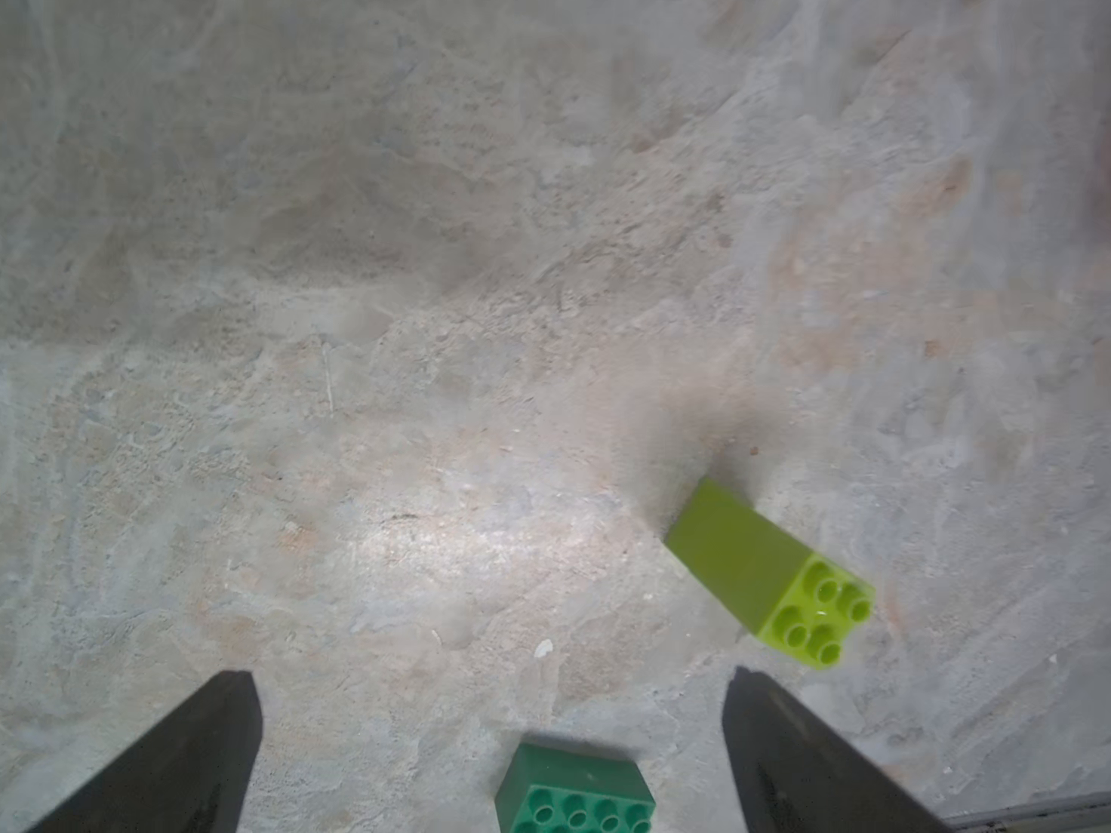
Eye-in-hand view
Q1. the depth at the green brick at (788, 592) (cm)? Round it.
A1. 15 centimetres

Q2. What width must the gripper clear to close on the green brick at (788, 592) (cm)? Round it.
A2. 3 centimetres

